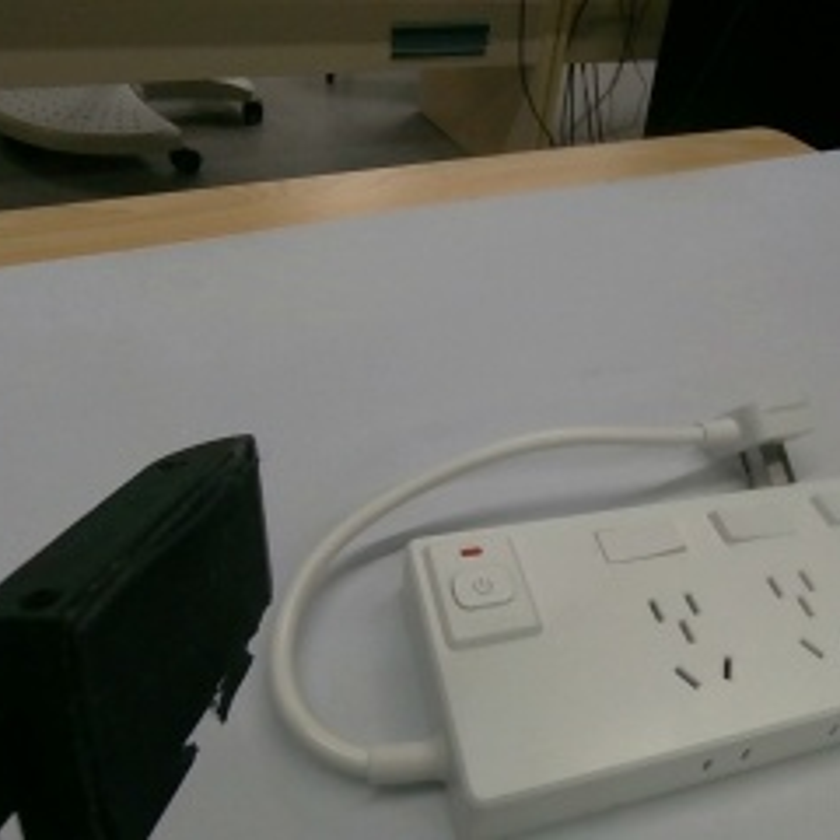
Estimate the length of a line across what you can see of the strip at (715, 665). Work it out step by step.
Physical size ~ 8.9 cm
Edges: (686, 500), (735, 772)
Apparent size = sqrt((735 - 686)**2 + (772 - 500)**2) = 276 px
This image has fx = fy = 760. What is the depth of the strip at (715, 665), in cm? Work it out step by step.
Depth = focal length * physical size / apparent size = 760 * 8.9 / 276 = 24.5 cm
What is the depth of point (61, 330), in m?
0.334
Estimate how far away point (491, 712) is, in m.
0.205
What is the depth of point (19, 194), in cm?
151.3
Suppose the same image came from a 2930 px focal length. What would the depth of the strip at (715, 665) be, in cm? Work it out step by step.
Depth = focal length * physical size / apparent size = 2930 * 8.9 / 276 = 94.5 cm
